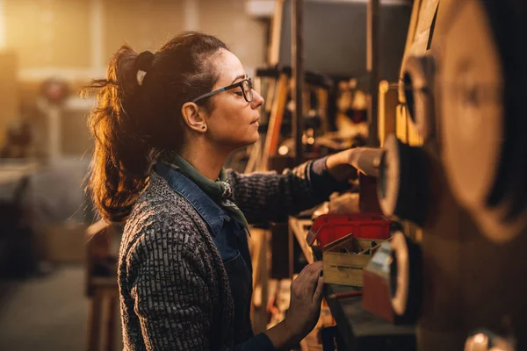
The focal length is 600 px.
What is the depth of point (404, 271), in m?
0.907
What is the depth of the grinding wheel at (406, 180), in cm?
90.1
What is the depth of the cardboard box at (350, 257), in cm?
118.4
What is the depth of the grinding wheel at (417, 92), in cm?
89.4
